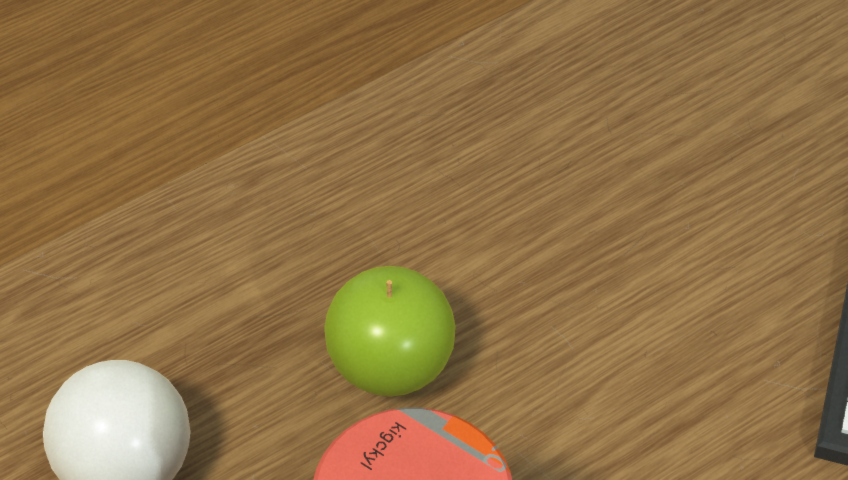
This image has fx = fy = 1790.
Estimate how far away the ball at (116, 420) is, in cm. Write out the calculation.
Real size ~ 6.4 cm
Edge pixels: (45, 420), (188, 420)
Size in pixels = 188 - 45 = 143 px
Depth = focal length * real size / size in pixels = 1790 * 6.4 / 143 = 80.1 cm
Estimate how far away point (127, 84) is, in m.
2.02
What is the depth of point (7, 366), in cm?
88.8
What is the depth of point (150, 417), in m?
0.80
